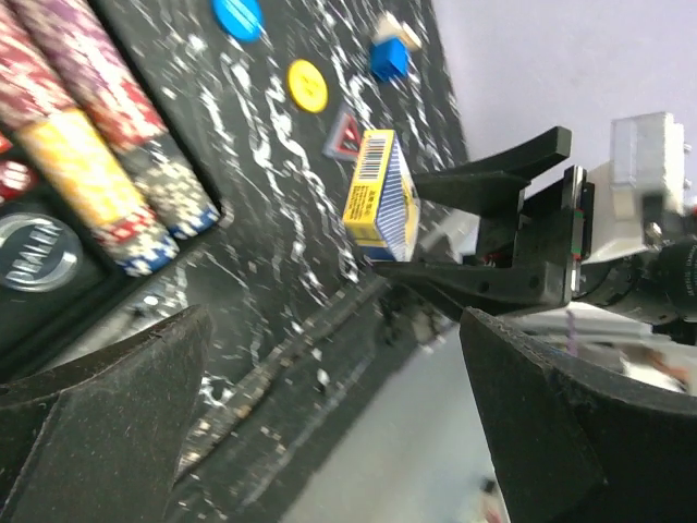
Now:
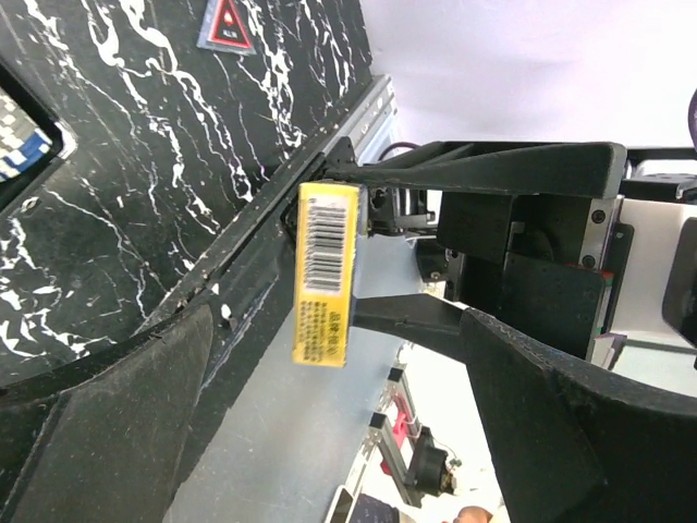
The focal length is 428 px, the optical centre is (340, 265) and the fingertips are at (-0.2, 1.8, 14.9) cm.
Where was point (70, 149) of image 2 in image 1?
[227, 220]
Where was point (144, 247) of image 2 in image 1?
[263, 306]
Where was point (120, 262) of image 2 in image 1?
[243, 314]
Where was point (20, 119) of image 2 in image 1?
[203, 196]
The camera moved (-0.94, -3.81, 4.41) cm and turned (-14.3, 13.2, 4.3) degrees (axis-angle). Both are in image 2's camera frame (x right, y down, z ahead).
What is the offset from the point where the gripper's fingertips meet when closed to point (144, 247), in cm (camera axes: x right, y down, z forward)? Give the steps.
Same point in image 1: (263, 306)
Lens distortion: small
With the camera's turn undone = (263, 306) rotated by (14.3, -13.2, -4.3) degrees = (153, 207)
Disparity in y = 207 - 247 = -40 px
Pixels from centre = 207 - 265 = -58 px
Depth = (focal length · move down - pixels from centre · move ahead) / disparity = (428 · (-3.81) - (-58) · 4.41) / (-40) = (-1630.68 - (-255.78)) / (-40) = -1374.9 / (-40) = 34.4 cm
Right of the camera = (x - centre x) · depth / focal length = (144 - 340) · 34.4 / 428 = -15.8 cm
Down from the camera = (y - centre y) · depth / focal length = (247 - 265) · 34.4 / 428 = -1.4 cm
Offset = (right, down, depth) - fingertips = (-15.8, -1.4, 34.4) - (-0.2, 1.8, 14.9) = (-15.6, -3.2, 19.5) cm
Would closing now pinch that exact spot? no
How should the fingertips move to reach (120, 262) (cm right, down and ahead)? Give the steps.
Same point in image 1: (243, 314)
Lens distortion: small
With the camera's turn undone = (243, 314) rotated by (14.3, -13.2, -4.3) degrees = (131, 218)
Disparity in y = 218 - 262 = -44 px
Pixels from centre = 218 - 265 = -47 px
Depth = (focal length · move down - pixels from centre · move ahead) / disparity = (428 · (-3.81) - (-47) · 4.41) / (-44) = (-1630.68 - (-207.27)) / (-44) = -1423.41 / (-44) = 32.4 cm
Right of the camera ≈ -16.9 cm
Down from the camera ≈ -0.2 cm
Offset = (right, down, depth) - fingertips = (-16.9, -0.2, 32.4) - (-0.2, 1.8, 14.9) = (-16.7, -2.0, 17.5) cm
Would closing now pinch that exact spot? no
